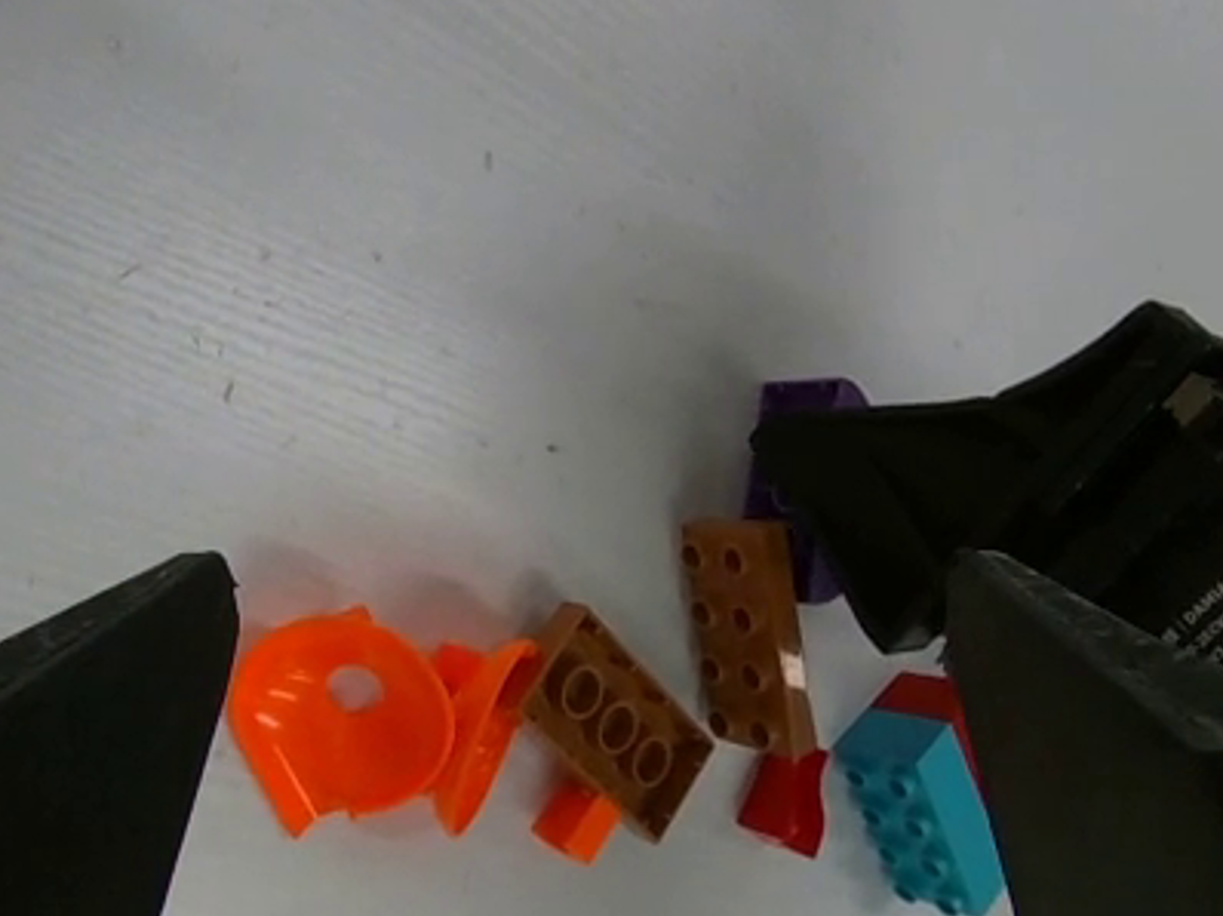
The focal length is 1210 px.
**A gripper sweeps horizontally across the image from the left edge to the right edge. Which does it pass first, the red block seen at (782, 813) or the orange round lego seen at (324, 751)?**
the orange round lego

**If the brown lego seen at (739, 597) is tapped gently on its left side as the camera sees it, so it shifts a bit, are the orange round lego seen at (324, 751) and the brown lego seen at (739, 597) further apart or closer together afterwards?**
further apart

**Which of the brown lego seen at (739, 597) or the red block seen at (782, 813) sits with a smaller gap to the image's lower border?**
the red block

